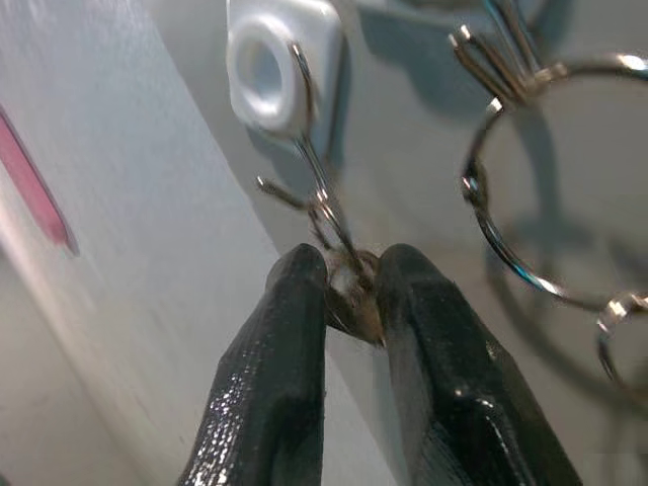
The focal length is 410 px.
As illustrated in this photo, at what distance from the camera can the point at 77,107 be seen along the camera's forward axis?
268 mm

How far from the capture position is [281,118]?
4.40 inches

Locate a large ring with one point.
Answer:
(527, 204)

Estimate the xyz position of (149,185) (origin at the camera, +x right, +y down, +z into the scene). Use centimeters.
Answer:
(-10.2, -3.1, 24.3)

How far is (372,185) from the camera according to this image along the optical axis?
115 millimetres

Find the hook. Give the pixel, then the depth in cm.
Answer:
[279, 60], 10.4 cm

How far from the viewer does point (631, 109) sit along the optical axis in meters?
0.065

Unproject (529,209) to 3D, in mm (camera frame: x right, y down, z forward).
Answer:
(43, -6, 85)

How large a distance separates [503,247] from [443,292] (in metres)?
0.021

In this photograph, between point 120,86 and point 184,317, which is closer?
point 120,86

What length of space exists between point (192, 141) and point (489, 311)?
0.146m

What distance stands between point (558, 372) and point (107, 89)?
0.801 ft

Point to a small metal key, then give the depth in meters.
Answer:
(355, 295), 0.114 meters

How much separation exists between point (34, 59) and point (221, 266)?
0.209m

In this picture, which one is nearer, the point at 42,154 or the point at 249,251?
the point at 249,251

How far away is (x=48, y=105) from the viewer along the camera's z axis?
309 mm

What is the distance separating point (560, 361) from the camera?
9.3 cm

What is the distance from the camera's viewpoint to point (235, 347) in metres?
0.068

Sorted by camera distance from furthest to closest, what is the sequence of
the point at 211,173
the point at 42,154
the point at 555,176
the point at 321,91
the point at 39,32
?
the point at 42,154
the point at 39,32
the point at 211,173
the point at 321,91
the point at 555,176

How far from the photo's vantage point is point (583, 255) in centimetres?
8.1
